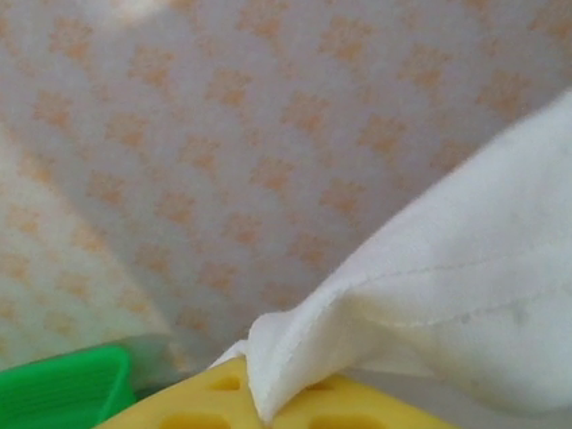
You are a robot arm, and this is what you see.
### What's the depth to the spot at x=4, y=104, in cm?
63.0 cm

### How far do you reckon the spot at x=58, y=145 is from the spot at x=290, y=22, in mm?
332 mm

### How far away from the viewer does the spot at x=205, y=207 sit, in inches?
27.3 in

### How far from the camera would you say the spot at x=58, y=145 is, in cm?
65.6 cm

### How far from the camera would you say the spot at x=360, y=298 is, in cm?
8.3 cm

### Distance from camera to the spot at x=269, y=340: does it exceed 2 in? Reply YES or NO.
YES

